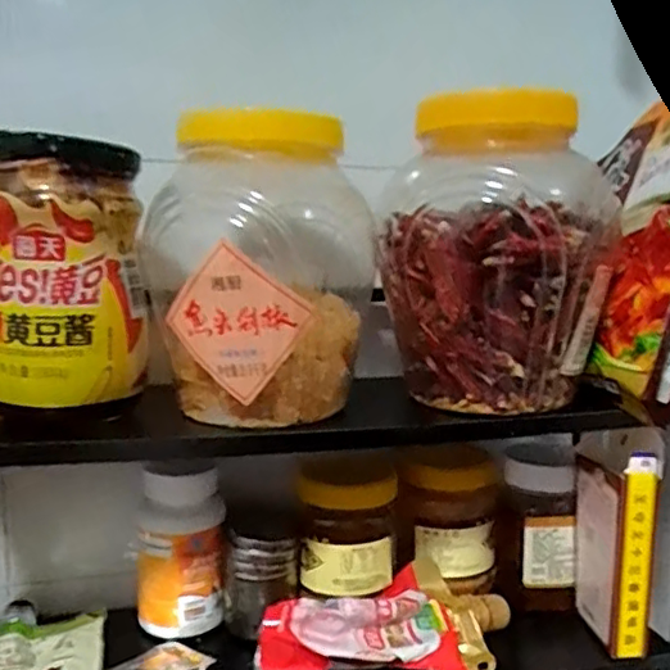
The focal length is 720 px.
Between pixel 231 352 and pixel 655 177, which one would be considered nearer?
pixel 231 352

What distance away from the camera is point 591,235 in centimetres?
40.4

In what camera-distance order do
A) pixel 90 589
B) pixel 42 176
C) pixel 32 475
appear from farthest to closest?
1. pixel 90 589
2. pixel 32 475
3. pixel 42 176

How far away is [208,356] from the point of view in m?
0.388

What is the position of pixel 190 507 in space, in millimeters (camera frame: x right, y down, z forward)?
(-98, 118, 487)

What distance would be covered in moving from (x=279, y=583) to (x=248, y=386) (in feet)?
0.554

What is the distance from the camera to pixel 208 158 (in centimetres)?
39.2

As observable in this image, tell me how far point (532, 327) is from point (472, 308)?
3.6 cm

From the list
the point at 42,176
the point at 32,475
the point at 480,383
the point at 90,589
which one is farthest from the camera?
the point at 90,589

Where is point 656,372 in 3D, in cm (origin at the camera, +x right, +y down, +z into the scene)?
(18.8, 2.2, 41.8)

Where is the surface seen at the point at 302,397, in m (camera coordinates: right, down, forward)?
(-0.018, 0.035, 0.402)

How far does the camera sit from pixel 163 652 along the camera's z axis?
0.462 m

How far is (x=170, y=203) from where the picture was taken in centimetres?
40.5

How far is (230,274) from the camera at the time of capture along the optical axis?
37.3 cm

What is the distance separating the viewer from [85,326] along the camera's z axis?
38.0cm

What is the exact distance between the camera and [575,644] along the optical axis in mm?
502

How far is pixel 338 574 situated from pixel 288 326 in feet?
0.653

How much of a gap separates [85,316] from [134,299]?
42 millimetres

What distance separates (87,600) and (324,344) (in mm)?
289

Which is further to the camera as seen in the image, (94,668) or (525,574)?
(525,574)

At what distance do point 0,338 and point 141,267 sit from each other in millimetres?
94

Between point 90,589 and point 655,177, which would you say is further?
point 90,589

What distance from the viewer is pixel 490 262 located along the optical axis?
1.291ft
